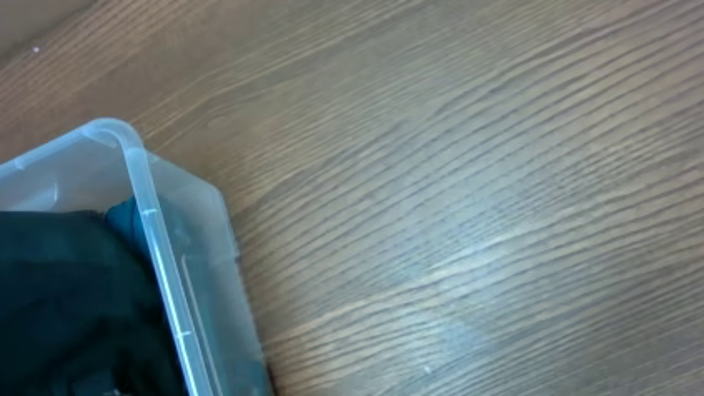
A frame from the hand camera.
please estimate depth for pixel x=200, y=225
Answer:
About 44.0 cm.
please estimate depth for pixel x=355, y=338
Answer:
About 43.5 cm.
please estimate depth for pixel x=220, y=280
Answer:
About 43.4 cm.
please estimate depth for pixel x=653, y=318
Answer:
About 37.2 cm.
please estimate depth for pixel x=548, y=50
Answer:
About 42.4 cm.
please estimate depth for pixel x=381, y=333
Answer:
About 42.9 cm.
